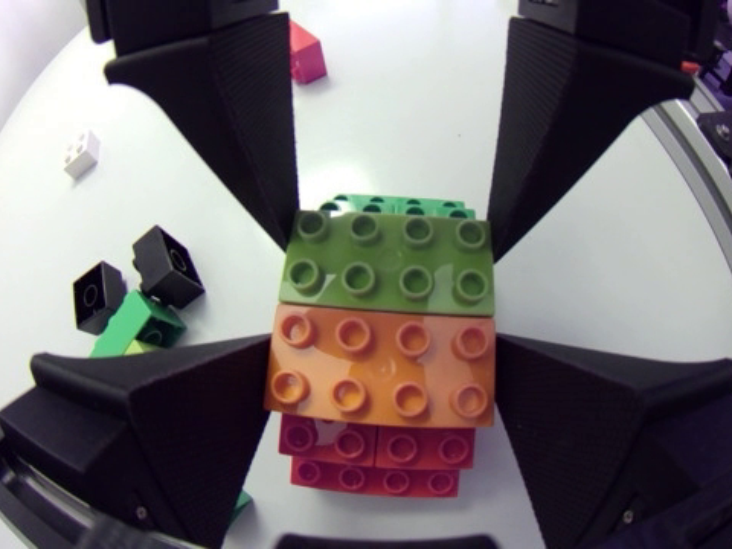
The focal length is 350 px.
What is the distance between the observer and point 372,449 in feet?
0.323

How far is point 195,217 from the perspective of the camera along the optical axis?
0.186m

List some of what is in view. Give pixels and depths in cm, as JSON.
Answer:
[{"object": "olive-green brick", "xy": [386, 263], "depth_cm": 10.0}]

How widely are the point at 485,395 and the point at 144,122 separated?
0.305m

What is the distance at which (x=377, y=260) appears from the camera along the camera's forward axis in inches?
3.95

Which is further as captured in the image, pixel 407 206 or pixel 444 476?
pixel 407 206

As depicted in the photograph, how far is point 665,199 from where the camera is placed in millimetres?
160

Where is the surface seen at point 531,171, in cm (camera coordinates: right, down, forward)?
(3.7, -2.3, 6.9)

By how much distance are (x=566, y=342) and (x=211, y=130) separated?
163mm

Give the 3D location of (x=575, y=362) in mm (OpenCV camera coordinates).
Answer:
(44, 20, 63)

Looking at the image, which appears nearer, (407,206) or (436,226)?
(436,226)

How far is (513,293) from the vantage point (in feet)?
0.504

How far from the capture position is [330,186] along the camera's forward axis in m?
0.183

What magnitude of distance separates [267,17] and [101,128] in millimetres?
294

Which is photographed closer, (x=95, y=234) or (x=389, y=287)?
(x=389, y=287)

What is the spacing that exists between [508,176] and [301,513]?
15.8 cm

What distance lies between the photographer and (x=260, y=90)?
7.5 cm

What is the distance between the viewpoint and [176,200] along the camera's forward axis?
0.193m
